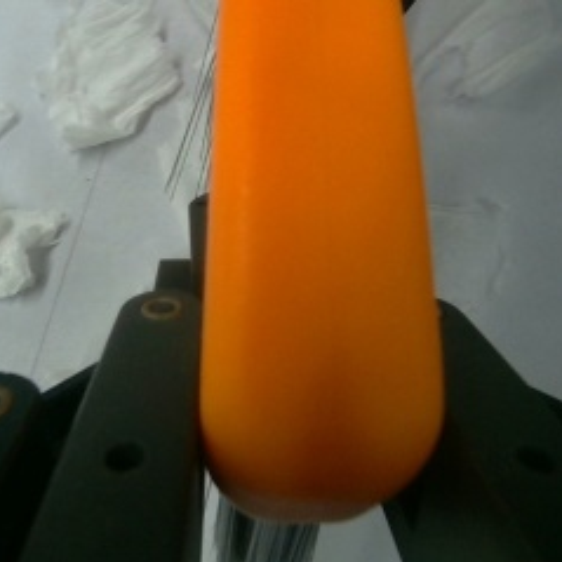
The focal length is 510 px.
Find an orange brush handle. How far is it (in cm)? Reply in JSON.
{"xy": [323, 370], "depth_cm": 6.0}
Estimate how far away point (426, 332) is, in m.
0.06
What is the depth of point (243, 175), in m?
0.07
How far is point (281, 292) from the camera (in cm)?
6.3
